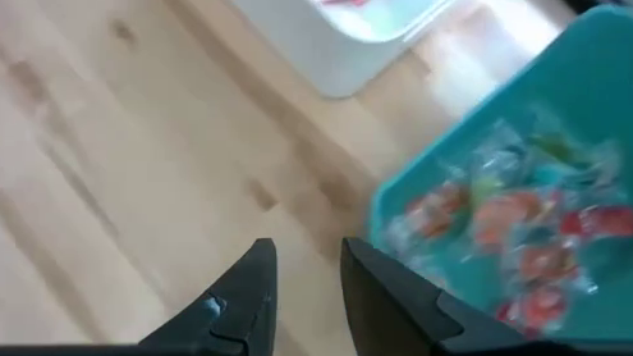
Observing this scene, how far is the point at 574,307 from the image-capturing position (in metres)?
0.26

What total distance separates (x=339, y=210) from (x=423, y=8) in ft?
0.51

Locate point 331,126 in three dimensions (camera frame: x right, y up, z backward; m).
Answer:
(0.009, 0.034, -0.277)

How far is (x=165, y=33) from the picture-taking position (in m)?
0.27

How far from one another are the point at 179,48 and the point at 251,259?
22.4cm

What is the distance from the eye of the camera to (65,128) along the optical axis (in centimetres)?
24.3

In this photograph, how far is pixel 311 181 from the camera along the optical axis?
264 mm

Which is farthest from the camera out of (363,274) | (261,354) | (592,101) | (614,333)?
(592,101)

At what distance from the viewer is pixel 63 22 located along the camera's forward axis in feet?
0.86

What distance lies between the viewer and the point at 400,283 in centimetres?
8.0

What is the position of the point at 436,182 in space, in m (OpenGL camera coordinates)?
(0.074, -0.003, -0.267)

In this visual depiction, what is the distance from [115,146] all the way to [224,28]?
10.8cm

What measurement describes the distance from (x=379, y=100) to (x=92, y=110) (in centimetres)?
18.6

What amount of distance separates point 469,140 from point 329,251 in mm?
116

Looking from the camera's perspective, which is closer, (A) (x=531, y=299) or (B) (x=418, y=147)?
(A) (x=531, y=299)

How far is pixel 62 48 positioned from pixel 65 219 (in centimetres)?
11.3

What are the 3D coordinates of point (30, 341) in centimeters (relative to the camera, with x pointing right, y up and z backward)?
(-15.6, -8.9, -20.9)

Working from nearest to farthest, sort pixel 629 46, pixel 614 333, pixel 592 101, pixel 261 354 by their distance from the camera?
1. pixel 261 354
2. pixel 614 333
3. pixel 629 46
4. pixel 592 101

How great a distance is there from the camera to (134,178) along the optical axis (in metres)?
0.24

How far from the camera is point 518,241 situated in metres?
0.26

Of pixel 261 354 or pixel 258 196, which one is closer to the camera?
pixel 261 354

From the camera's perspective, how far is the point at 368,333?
86 mm

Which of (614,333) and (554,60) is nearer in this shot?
(614,333)
